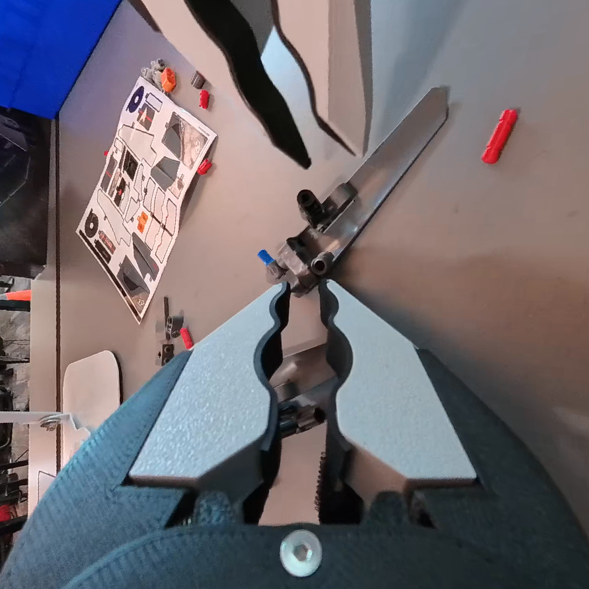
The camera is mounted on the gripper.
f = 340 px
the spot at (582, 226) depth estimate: 94 mm
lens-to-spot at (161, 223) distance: 267 mm
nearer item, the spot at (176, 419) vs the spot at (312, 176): the spot at (176, 419)
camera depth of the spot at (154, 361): 263 mm
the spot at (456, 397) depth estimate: 77 mm
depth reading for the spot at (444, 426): 70 mm
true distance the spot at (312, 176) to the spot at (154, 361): 187 mm
